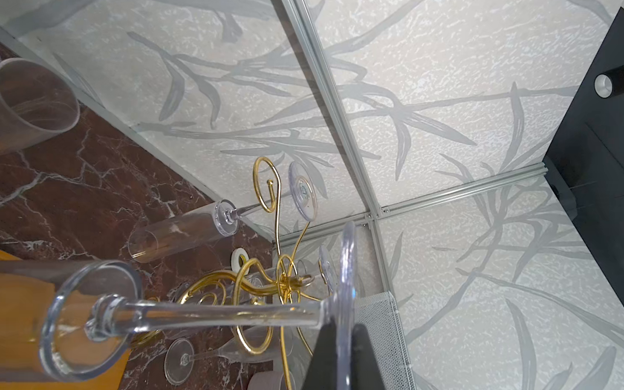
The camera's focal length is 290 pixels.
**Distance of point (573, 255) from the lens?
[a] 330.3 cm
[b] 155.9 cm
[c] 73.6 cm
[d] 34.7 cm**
c

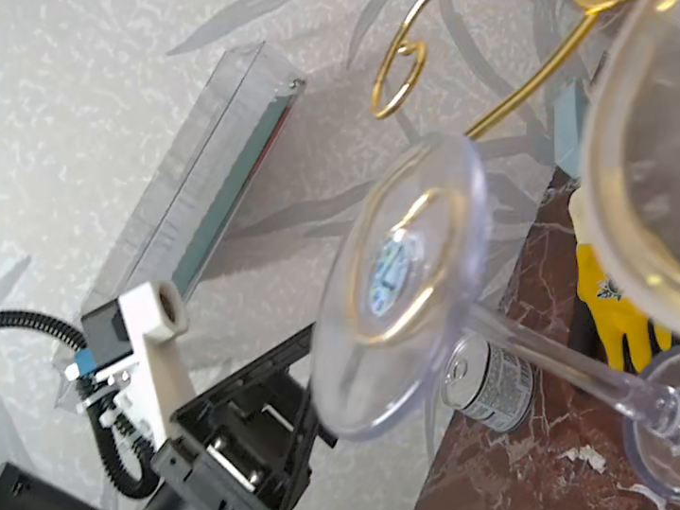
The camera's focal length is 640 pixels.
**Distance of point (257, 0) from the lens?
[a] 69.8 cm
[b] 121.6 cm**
a

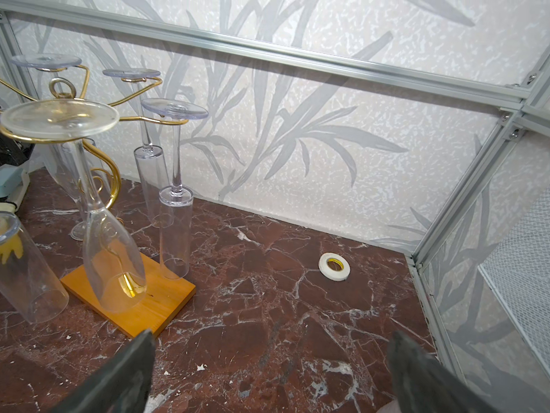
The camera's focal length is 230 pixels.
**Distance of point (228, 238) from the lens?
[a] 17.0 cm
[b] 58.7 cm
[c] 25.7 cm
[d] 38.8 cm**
b

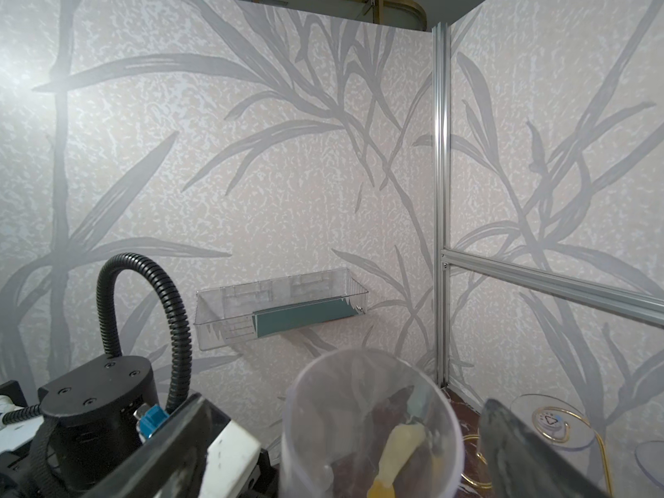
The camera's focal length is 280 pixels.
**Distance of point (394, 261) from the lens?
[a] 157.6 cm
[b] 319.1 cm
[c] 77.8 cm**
c

